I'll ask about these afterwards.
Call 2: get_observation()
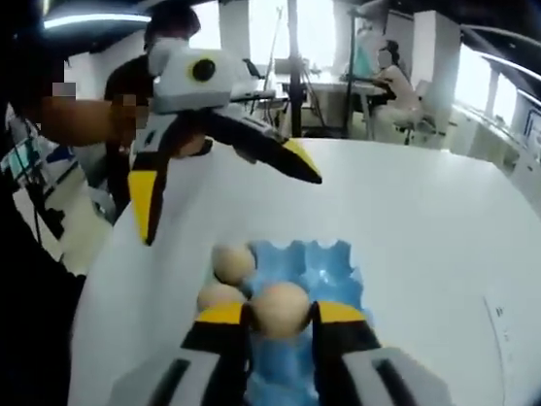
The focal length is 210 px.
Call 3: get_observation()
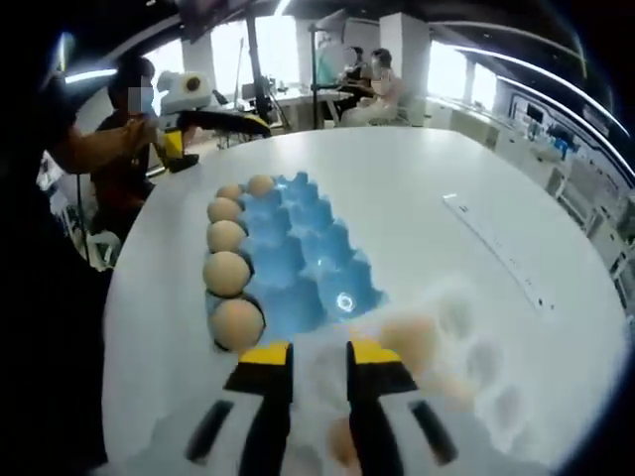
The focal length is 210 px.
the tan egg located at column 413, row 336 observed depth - 0.112 m
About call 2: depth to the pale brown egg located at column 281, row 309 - 0.094 m
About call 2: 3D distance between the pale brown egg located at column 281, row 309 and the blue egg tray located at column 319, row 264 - 0.107 m
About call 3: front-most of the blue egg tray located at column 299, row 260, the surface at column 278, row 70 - the blue egg tray located at column 299, row 260
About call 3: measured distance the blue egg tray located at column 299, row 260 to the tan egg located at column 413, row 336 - 0.117 m
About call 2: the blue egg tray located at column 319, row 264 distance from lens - 0.192 m
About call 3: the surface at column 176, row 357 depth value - 0.138 m
